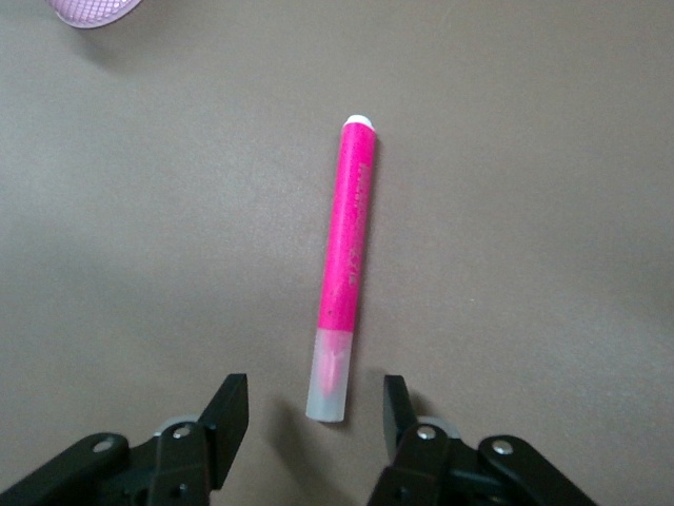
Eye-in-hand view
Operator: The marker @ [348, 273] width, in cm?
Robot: 1.6 cm
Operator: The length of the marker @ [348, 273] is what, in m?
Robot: 0.133 m
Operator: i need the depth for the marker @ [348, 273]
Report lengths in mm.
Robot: 171 mm
